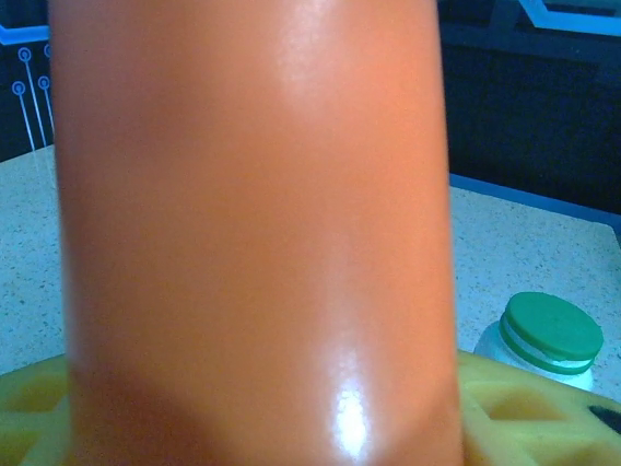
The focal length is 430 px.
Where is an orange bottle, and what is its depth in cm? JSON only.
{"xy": [253, 170], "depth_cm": 4.2}
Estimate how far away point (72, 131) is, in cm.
4.8
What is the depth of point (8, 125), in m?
0.540
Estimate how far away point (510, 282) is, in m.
0.389
